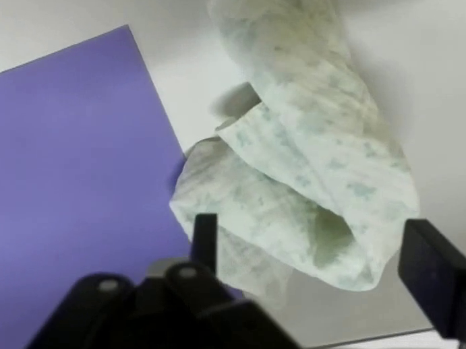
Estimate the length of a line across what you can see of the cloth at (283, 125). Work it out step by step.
Actual size ≈ 12.8 cm
Edge pixels: (180, 175), (366, 86)
Size in the image = √((366 − 180)² + (175 − 86)²) = 206 px
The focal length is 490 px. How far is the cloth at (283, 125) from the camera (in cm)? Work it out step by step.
Distance = focal length × actual size ÷ size in the image = 490 × 12.8 ÷ 206 = 30.4 cm
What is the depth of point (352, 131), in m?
0.27
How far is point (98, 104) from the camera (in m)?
0.30
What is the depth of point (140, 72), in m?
0.30
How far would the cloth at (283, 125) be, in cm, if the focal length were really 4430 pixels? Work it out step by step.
Distance = focal length × actual size ÷ size in the image = 4430 × 12.8 ÷ 206 = 275.3 cm
